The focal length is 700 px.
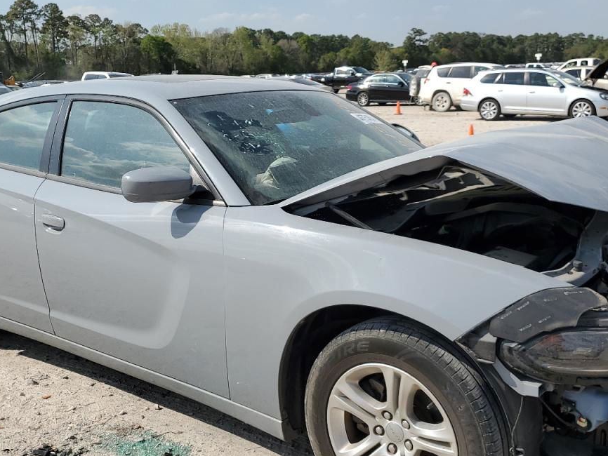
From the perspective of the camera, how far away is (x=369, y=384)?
2.62 metres

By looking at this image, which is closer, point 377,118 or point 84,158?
point 84,158

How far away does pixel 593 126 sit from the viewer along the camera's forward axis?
3.79 metres

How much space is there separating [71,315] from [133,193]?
3.30ft

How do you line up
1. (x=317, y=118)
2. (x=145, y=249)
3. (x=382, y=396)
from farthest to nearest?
(x=317, y=118), (x=145, y=249), (x=382, y=396)

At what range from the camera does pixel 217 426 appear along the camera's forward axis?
11.4 ft

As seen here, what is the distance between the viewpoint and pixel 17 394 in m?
3.90

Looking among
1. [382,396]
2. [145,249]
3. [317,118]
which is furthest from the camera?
[317,118]

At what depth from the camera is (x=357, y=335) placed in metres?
2.53

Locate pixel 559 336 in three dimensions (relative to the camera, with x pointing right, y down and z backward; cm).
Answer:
(79, 34, -218)

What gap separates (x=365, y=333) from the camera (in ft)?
8.21

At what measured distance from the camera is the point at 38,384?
4020 mm

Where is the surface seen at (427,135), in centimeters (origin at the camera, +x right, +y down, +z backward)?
(304, -228, -1742)

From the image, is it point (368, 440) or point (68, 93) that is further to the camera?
point (68, 93)

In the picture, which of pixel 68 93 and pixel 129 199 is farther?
pixel 68 93

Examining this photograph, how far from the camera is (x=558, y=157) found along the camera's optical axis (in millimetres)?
2962

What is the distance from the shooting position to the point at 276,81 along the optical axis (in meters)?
4.20

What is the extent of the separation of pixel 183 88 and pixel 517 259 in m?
1.86

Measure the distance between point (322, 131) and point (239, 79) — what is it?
685 mm

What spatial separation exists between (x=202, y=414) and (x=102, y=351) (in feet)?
1.99

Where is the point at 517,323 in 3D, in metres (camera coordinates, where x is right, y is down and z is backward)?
(0.66, 0.30, -2.18)

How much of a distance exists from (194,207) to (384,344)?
1102 millimetres

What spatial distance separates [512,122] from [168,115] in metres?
18.9
